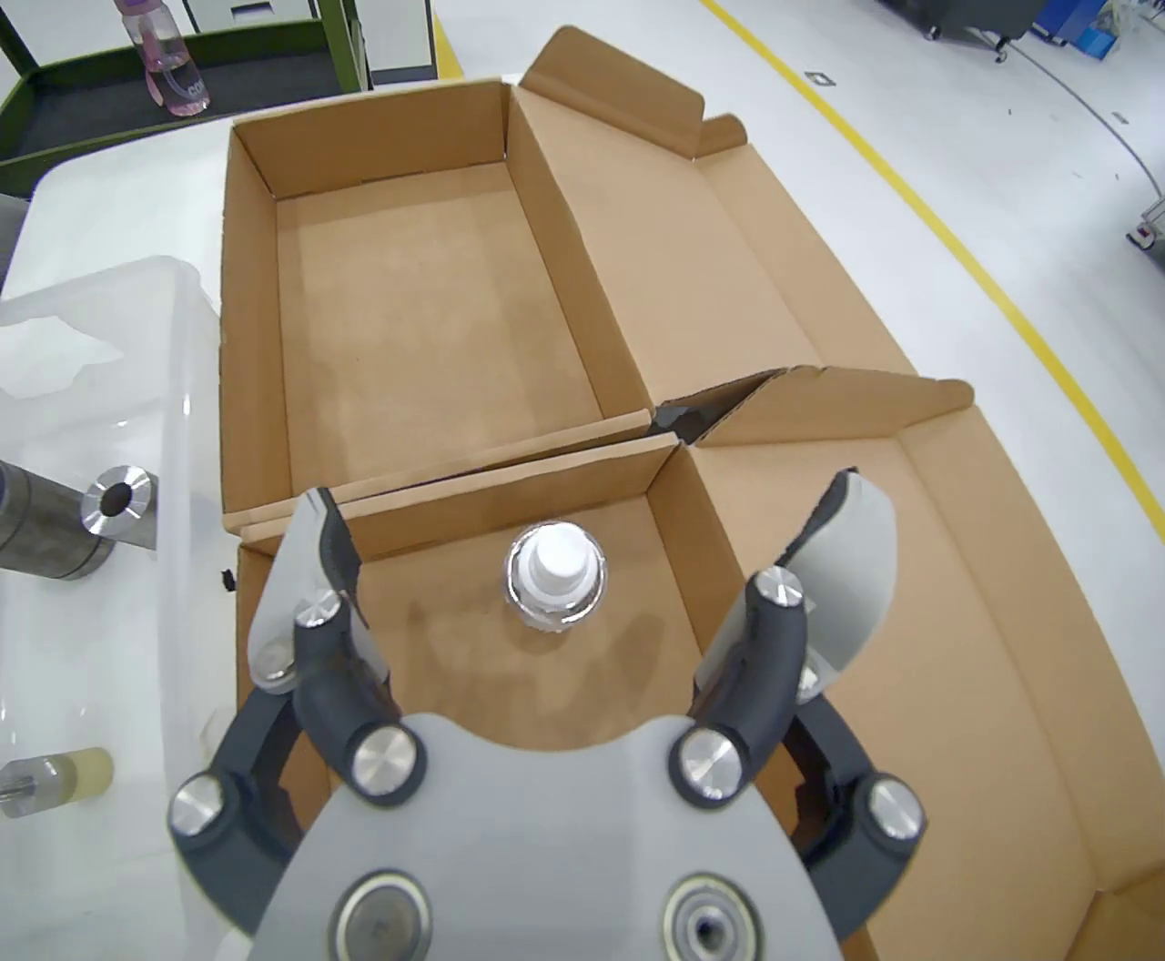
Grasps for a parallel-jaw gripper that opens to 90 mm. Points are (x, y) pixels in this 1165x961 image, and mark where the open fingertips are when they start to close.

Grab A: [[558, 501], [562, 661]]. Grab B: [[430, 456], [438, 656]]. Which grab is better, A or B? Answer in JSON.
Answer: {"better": "A", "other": "misses"}

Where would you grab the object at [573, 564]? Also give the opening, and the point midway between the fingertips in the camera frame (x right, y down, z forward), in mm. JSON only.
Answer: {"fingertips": [[479, 567], [625, 590]], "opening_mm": 55, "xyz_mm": [-7, 43, 160]}

